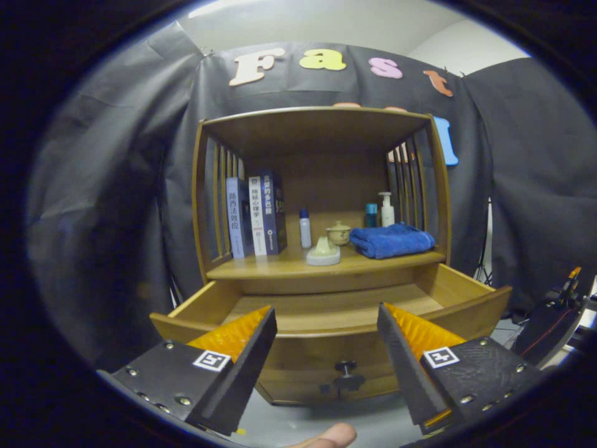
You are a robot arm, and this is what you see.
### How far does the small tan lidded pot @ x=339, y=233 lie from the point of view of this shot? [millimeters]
Approximately 595mm.

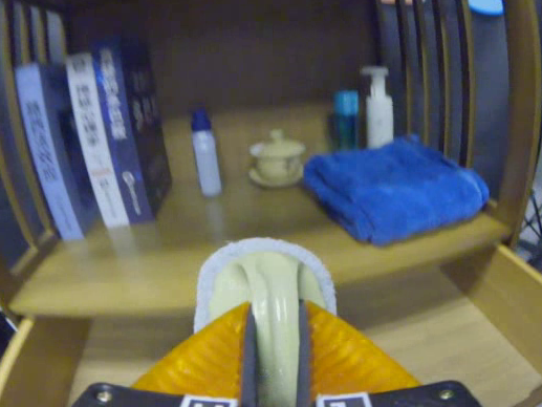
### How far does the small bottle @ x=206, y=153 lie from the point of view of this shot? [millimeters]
Approximately 460mm.

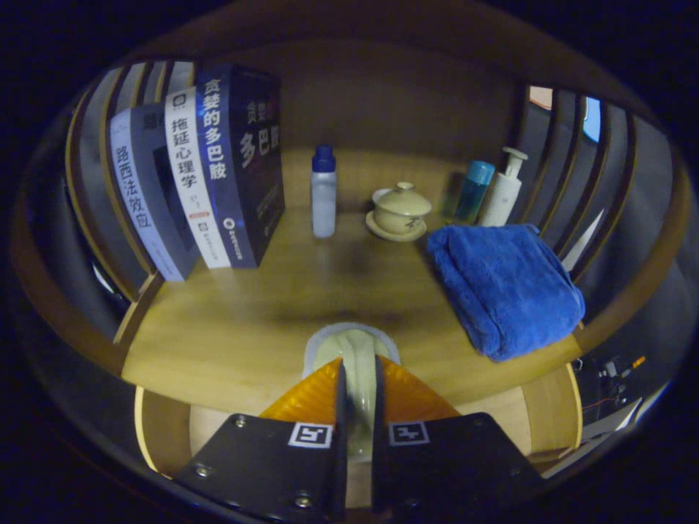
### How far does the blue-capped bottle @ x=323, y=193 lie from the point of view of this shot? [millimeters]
Approximately 270mm.

